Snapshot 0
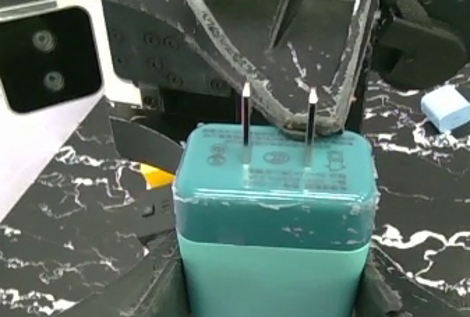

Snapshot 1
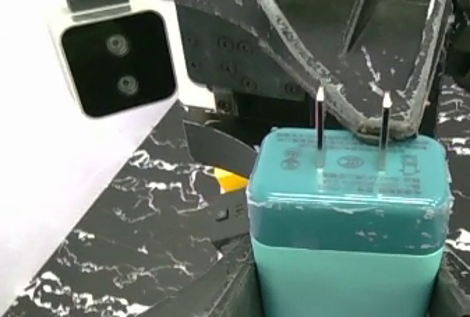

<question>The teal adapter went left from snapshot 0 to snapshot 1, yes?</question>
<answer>No.</answer>
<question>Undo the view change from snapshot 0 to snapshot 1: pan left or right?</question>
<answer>Right.</answer>
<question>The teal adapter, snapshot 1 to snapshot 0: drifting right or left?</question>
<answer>Left.</answer>
